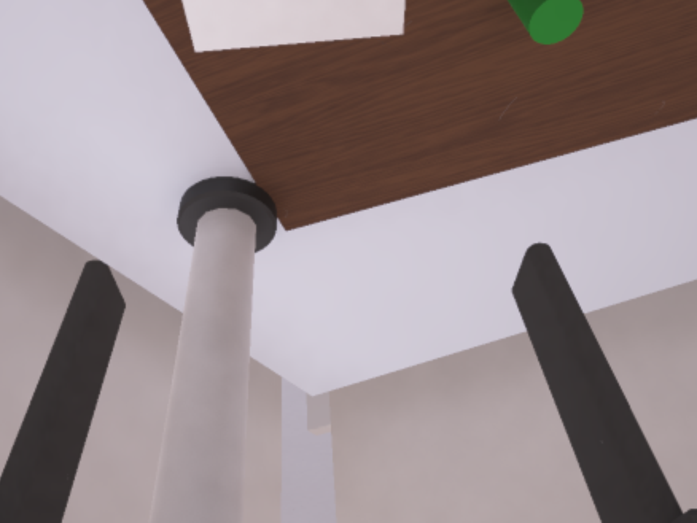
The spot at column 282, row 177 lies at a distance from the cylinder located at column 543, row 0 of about 23.7 cm.
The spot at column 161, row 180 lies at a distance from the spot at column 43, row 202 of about 11.4 cm.
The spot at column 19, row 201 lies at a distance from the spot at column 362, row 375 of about 49.2 cm.
